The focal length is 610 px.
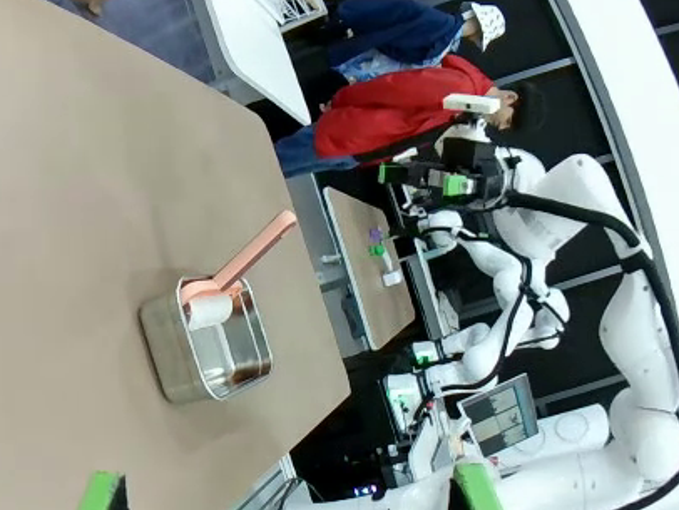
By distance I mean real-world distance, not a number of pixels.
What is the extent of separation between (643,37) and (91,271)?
14.434ft

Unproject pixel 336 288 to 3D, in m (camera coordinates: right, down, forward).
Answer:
(-0.008, 0.115, 2.105)

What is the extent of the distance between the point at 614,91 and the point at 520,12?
3.003 ft

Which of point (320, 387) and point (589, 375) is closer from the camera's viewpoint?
point (320, 387)

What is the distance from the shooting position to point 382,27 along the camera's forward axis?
263.1cm

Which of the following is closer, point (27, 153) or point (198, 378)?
point (27, 153)

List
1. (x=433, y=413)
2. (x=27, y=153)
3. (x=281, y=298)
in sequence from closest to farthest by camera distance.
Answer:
(x=27, y=153) < (x=281, y=298) < (x=433, y=413)

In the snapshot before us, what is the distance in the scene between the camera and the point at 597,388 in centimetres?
421.8

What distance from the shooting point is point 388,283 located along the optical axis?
257.6 centimetres

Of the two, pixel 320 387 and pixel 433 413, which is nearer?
pixel 320 387

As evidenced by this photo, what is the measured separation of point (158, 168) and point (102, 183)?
0.131 metres

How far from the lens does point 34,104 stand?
512 mm

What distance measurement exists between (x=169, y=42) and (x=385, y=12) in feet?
3.830

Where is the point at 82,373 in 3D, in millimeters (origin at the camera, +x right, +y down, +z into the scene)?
(-212, 96, 464)

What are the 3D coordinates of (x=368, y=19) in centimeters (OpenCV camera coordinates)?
(14.8, -107.2, 262.9)

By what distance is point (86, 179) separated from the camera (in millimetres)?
559

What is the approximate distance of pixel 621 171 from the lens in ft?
13.216

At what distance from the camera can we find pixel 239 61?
4.147ft

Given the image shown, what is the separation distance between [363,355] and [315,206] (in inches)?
21.80

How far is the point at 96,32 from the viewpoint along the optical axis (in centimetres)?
67.0

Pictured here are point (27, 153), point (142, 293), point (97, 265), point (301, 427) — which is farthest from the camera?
point (301, 427)

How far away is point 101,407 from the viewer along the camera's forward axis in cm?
47.2

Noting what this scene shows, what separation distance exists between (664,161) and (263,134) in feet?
11.853
